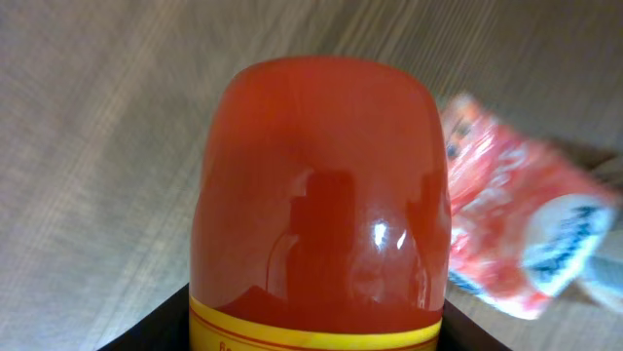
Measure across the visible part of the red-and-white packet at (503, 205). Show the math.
Actual size: about 6.0 cm
Opposite edges: (455, 282), (543, 142)
Size in pixels = sqrt((543 - 455)^2 + (282 - 142)^2) = 165 px
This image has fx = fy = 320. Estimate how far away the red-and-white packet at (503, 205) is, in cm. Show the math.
Distance from the camera = focal length * actual size / size in pixels = 320 * 6.0 / 165 = 11.6 cm
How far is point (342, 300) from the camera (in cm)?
5.9
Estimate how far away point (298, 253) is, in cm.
6.0
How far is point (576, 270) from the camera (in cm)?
10.9
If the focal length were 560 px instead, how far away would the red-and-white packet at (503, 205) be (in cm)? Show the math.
Distance from the camera = focal length * actual size / size in pixels = 560 * 6.0 / 165 = 20.4 cm
